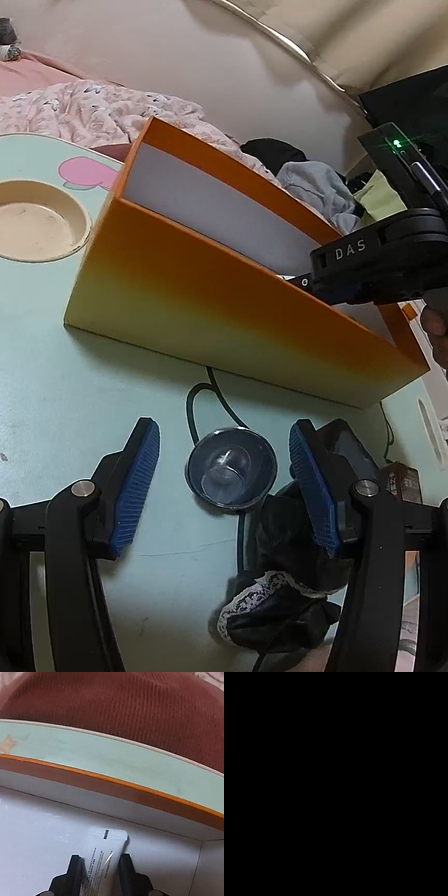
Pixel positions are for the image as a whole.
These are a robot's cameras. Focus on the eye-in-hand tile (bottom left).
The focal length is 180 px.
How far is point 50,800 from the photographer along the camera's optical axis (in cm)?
12.9

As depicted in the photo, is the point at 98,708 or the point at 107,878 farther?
the point at 98,708

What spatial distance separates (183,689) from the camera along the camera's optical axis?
0.156 meters

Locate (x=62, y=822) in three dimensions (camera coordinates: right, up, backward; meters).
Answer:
(-0.035, -0.027, -0.125)

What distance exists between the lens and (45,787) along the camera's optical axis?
4.09 inches

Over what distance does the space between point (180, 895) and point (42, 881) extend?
104mm

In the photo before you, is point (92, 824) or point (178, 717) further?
point (178, 717)

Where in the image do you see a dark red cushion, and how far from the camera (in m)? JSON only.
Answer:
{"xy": [129, 708], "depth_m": 0.149}

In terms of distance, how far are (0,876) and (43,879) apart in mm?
37

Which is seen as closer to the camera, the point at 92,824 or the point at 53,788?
the point at 53,788

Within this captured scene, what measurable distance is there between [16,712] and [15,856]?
12.9cm

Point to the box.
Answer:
[67,777]

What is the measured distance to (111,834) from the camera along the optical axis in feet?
0.392

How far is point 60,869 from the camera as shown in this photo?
11.5 centimetres

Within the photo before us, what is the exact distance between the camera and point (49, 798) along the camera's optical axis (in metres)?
0.125

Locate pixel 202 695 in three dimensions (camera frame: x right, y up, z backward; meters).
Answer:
(0.095, 0.097, -0.161)

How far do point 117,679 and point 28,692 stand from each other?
8.3cm

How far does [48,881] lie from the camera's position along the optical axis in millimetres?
112

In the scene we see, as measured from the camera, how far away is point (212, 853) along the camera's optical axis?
4.22 inches
